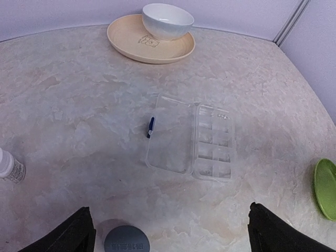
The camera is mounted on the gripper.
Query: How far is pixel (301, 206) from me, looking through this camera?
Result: 264 mm.
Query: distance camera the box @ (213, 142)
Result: 293 mm.
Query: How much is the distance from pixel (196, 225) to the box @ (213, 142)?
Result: 133 mm.
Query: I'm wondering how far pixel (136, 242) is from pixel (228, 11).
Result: 642 mm.
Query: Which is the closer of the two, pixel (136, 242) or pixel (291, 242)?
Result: Pixel (291, 242).
